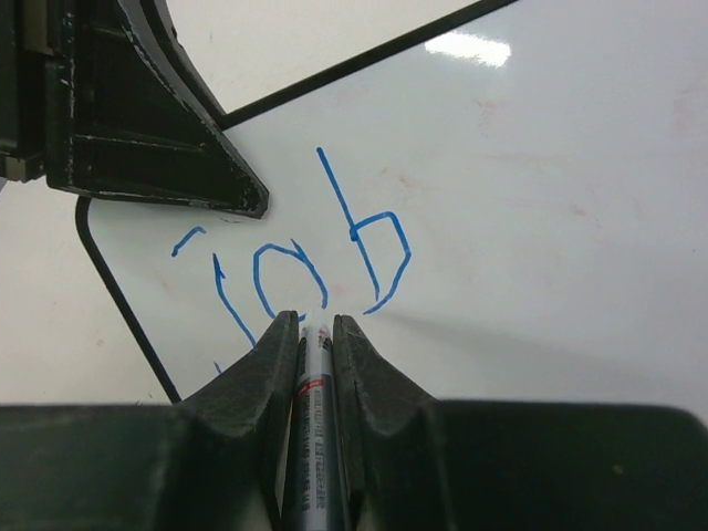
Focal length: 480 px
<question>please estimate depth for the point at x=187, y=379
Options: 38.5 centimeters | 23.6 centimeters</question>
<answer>23.6 centimeters</answer>
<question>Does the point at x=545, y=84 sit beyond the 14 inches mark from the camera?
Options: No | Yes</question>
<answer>No</answer>
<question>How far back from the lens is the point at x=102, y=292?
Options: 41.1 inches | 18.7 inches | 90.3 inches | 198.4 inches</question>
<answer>18.7 inches</answer>
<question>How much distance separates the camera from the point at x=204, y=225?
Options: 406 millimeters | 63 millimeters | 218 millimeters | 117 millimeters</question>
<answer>218 millimeters</answer>
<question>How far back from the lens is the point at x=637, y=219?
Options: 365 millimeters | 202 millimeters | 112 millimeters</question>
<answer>202 millimeters</answer>
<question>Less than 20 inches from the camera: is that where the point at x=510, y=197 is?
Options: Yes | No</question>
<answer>Yes</answer>
